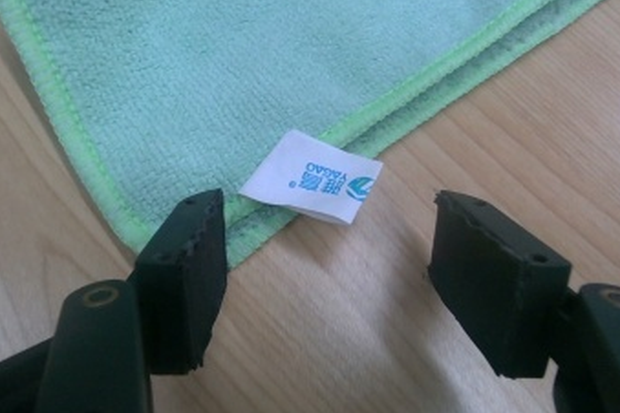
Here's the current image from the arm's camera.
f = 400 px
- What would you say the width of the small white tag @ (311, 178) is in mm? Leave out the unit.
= 19
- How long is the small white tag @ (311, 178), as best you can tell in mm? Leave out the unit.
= 28
